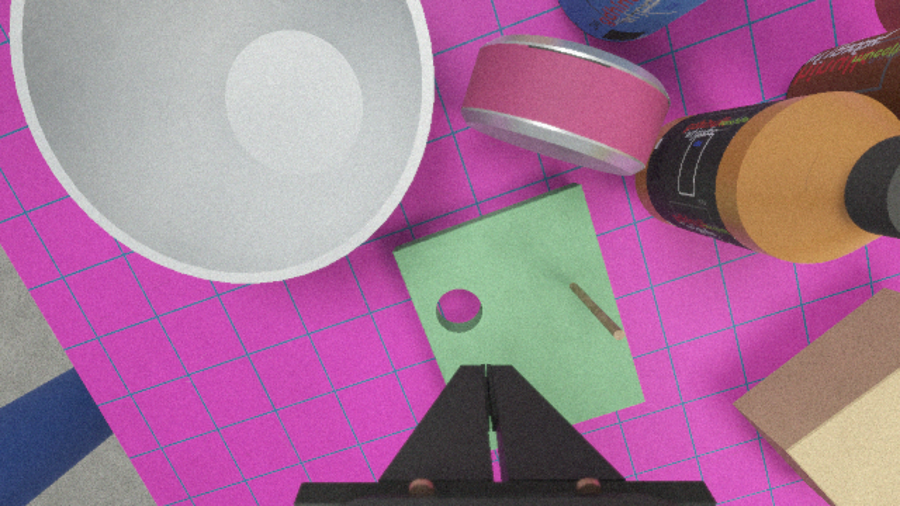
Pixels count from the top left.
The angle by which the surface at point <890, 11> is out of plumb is 0 degrees.
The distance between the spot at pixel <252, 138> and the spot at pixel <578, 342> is 216 mm.
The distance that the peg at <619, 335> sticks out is 67 mm.
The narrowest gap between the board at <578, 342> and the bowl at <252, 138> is 36 mm.
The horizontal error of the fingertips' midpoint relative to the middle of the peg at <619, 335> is 57 mm.
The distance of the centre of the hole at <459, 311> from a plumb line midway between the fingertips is 18 mm.
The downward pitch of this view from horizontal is 77 degrees.
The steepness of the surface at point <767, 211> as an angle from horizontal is 55 degrees.
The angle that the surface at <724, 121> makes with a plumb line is 1 degree.
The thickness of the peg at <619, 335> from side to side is 4 mm.
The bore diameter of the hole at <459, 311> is 27 mm.
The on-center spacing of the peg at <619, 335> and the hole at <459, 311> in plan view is 66 mm.
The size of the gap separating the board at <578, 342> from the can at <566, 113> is 9 mm.
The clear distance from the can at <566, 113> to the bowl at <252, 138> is 16 mm.
